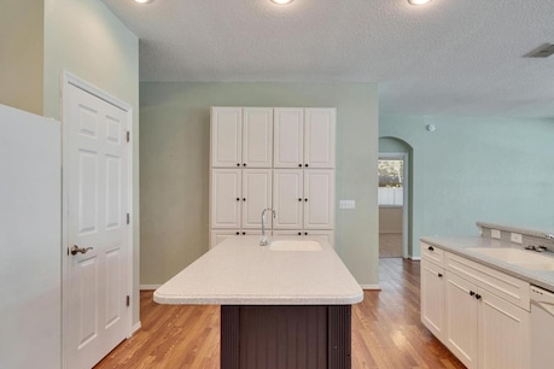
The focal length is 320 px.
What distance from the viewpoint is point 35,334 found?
161 cm

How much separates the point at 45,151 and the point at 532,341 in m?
2.64

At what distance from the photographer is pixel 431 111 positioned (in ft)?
18.9

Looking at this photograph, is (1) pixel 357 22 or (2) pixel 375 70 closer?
(1) pixel 357 22

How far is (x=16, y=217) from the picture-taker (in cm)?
155

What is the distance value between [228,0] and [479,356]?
3.00 metres

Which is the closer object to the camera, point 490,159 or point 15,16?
point 15,16

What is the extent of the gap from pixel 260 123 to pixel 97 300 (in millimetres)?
2459

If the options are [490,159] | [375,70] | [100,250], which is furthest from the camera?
[490,159]

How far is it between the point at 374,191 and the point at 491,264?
8.02ft

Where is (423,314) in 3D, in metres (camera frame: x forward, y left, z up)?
(2.73, -1.34, -1.19)

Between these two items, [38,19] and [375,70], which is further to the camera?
[375,70]

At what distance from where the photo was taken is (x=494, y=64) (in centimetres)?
357

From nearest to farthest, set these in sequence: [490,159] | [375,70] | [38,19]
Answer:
[38,19]
[375,70]
[490,159]

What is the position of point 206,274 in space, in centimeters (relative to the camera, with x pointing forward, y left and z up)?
(139, 30, -40)

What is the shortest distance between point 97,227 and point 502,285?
2656mm

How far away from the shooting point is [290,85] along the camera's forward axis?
4222 mm

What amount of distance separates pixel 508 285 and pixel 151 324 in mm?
2971

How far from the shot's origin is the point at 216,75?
406cm

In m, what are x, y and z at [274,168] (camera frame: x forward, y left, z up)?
(3.84, 0.02, 0.18)

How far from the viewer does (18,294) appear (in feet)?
5.04

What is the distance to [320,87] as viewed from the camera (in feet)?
13.9

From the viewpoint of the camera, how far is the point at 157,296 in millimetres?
1086
